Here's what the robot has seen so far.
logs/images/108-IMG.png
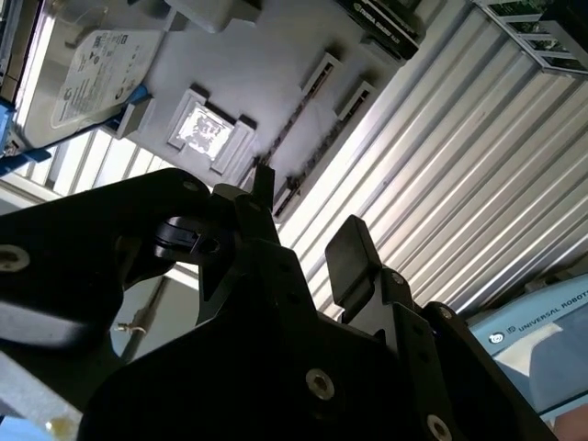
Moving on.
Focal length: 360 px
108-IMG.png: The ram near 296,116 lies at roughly 313 millimeters from the camera.
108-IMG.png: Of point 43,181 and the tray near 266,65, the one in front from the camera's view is the tray near 266,65.
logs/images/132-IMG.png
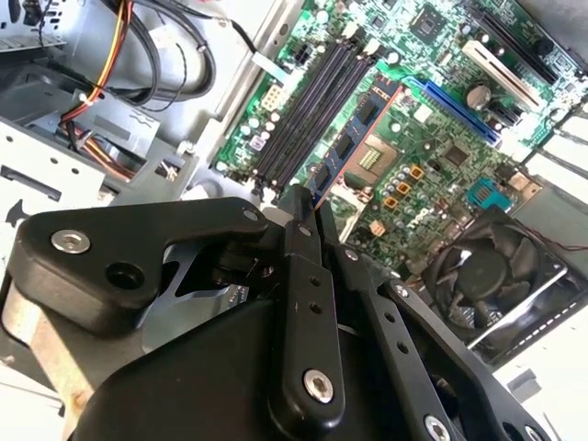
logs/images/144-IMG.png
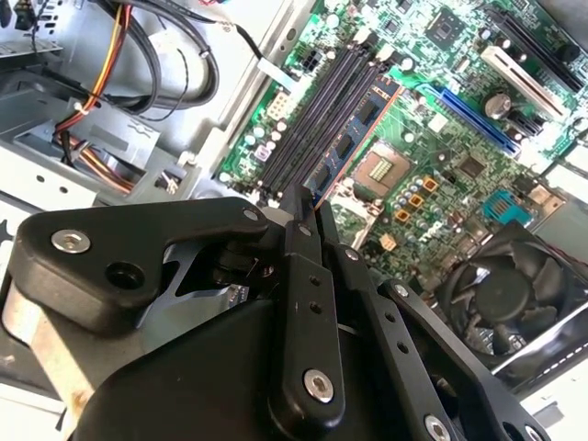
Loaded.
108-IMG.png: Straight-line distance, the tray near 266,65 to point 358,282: 227 millimeters.
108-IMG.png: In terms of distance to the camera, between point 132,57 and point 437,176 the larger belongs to point 437,176.
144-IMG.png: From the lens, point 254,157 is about 310 millimeters away.
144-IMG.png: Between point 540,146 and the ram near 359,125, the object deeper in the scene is point 540,146.
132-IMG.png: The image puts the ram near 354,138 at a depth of 144 millimeters.
